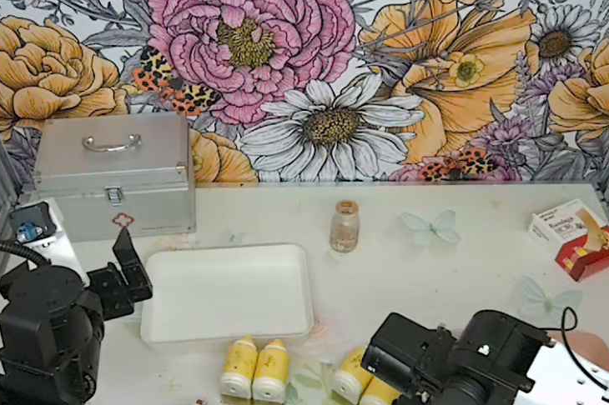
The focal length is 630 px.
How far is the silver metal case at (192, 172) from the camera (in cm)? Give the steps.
Actual size: about 21.3 cm
Edge pixels: (188, 113), (197, 231)
Apparent size = sqrt((197 - 188)^2 + (231 - 113)^2) = 118 px
Depth = focal length * actual size / apparent size = 630 * 21.3 / 118 = 113.7 cm
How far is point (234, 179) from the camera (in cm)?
127.3
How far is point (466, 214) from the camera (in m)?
1.213
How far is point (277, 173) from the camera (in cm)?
127.0
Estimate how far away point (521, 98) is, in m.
1.127
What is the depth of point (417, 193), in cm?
127.7
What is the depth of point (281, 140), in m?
1.199
